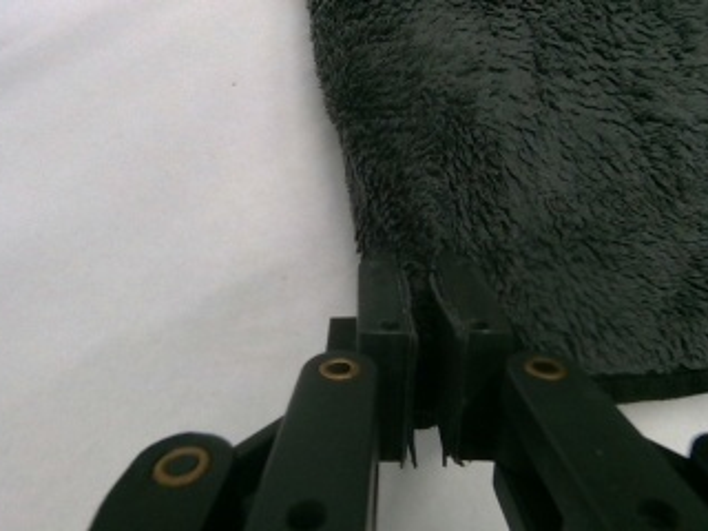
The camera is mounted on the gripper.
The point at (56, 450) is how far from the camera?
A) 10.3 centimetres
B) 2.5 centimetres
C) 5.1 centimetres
A
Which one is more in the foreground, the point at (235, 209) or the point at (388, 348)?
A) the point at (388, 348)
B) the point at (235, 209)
A
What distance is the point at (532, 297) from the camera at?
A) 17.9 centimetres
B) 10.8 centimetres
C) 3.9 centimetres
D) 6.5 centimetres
B
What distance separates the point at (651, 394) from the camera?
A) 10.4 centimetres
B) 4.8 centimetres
A
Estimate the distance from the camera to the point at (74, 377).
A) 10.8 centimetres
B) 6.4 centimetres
A
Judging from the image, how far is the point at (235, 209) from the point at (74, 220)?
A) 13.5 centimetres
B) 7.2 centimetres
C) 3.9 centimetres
C
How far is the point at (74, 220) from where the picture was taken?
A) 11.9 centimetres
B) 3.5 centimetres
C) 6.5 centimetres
A
